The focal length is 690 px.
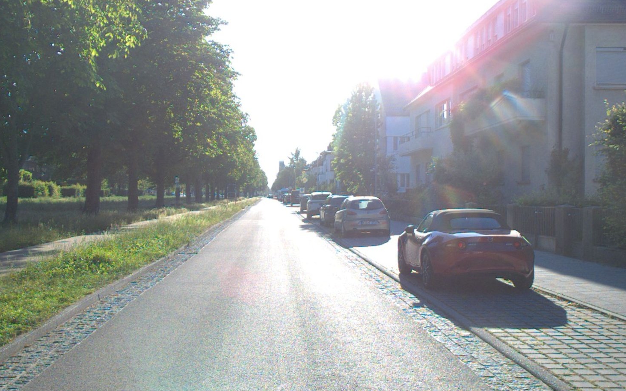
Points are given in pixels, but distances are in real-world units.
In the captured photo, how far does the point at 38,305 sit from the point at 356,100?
165 feet

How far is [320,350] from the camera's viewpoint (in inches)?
275

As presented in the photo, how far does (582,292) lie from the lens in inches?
409

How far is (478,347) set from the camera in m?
7.20

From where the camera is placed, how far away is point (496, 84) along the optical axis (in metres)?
25.8

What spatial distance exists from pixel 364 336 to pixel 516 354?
1571mm

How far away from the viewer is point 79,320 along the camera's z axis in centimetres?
864

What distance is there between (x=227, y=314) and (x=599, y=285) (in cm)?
598

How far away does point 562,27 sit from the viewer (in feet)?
81.4

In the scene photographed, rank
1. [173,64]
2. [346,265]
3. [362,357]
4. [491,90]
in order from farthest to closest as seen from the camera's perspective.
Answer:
[173,64], [491,90], [346,265], [362,357]

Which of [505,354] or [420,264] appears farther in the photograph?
[420,264]

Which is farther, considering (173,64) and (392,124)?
(392,124)

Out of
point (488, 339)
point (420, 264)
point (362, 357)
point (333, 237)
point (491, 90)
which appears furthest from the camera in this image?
point (491, 90)

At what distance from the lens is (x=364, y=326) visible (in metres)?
8.18

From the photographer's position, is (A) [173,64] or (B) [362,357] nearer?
(B) [362,357]

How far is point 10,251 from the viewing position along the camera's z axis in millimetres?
16054

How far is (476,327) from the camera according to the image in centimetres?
816

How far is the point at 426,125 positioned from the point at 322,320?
119 ft

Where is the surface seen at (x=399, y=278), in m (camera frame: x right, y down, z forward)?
(1.60, 1.48, 12.97)

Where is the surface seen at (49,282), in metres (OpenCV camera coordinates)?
(-4.13, 1.30, 10.71)

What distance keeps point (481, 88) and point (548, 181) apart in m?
5.05

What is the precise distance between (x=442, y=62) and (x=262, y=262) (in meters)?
29.9

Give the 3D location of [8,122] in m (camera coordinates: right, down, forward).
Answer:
(-9.96, -2.27, 22.20)
